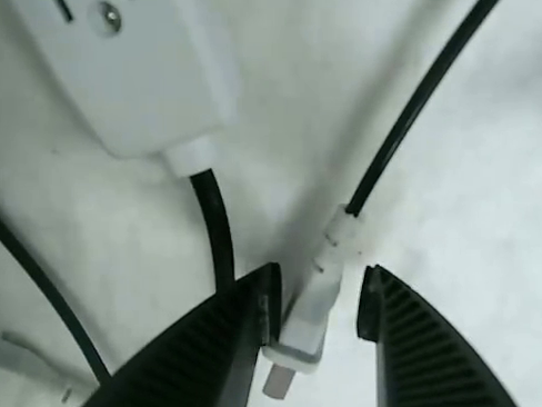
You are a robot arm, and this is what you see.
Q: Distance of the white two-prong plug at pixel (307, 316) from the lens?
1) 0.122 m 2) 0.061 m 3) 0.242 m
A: 1
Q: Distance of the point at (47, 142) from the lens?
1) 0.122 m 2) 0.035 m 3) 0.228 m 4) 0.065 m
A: 1
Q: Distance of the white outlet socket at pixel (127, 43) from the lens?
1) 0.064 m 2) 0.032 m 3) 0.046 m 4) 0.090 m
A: 4
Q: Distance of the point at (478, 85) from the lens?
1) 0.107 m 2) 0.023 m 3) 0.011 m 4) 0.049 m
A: 1
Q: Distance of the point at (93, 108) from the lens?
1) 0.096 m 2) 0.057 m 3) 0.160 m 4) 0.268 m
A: 1
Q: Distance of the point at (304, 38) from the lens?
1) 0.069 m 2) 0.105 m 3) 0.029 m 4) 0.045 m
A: 2
